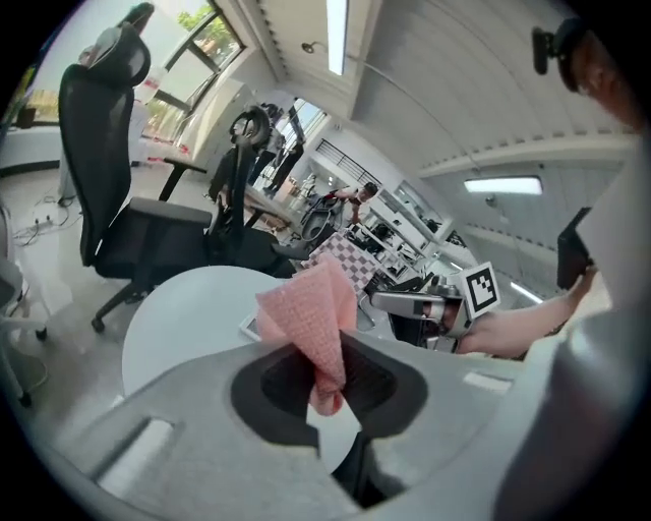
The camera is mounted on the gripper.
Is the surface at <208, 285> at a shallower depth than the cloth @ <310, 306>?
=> nope
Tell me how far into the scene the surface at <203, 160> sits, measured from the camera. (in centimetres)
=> The surface at <203, 160> sits about 198.3 cm away.
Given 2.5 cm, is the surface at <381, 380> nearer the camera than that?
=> nope
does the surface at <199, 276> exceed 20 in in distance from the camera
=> nope
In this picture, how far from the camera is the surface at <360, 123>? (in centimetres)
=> I'd estimate 253.8 cm.
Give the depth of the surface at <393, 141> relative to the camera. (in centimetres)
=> About 251.8 cm from the camera.
